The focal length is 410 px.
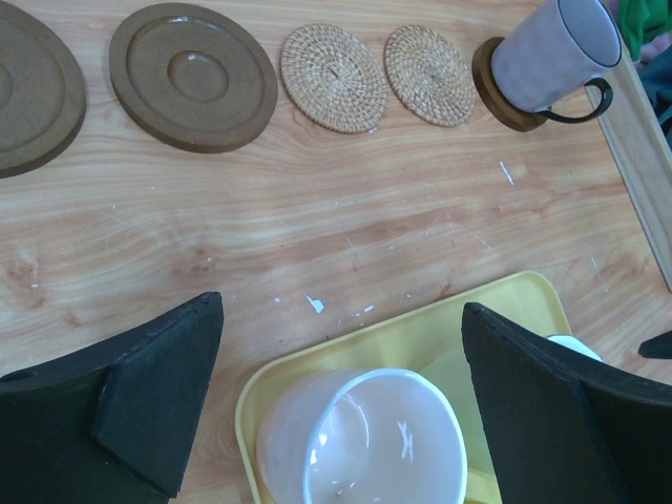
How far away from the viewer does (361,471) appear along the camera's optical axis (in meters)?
0.255

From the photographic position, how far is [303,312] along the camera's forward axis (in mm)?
280

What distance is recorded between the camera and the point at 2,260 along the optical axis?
0.213m

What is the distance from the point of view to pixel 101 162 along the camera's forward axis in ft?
0.808

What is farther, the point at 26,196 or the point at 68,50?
the point at 68,50

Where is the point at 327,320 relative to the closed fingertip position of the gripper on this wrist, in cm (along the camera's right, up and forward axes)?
(-1.0, -2.7, 13.7)

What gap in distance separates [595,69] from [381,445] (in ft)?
1.201

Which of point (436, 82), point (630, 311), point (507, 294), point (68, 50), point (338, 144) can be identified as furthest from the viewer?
point (630, 311)

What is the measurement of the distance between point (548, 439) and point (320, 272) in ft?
0.715

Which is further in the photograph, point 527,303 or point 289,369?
point 527,303

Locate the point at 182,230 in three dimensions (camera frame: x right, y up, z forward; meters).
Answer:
(-0.101, 0.016, 0.258)

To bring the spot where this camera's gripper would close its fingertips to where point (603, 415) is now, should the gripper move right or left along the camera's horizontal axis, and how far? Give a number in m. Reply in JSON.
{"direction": "right", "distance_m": 0.044}

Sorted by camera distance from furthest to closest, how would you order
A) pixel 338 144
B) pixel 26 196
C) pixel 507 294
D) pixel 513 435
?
pixel 507 294, pixel 338 144, pixel 26 196, pixel 513 435

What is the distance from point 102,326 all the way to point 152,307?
1.08 inches

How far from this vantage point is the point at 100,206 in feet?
0.787

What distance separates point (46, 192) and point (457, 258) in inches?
11.68

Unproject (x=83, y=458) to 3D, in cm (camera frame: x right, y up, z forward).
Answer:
(-4.5, -3.6, 7.1)

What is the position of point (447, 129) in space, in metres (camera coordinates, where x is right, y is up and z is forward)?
(0.100, 0.120, 0.390)

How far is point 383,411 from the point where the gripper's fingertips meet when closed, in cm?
11.7

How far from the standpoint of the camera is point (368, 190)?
1.082 ft

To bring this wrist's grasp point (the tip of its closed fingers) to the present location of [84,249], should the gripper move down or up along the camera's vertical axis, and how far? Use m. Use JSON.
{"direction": "up", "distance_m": 0.022}

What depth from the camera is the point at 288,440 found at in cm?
19.0

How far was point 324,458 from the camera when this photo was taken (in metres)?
0.252

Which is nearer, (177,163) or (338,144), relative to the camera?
(177,163)

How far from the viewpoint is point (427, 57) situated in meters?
0.395

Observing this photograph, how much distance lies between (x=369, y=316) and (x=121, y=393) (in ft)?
0.752

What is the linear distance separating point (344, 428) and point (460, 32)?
412mm
